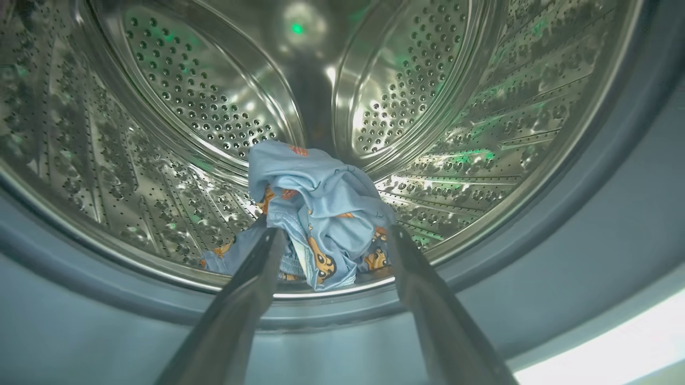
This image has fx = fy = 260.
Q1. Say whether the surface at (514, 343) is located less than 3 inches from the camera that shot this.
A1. No.

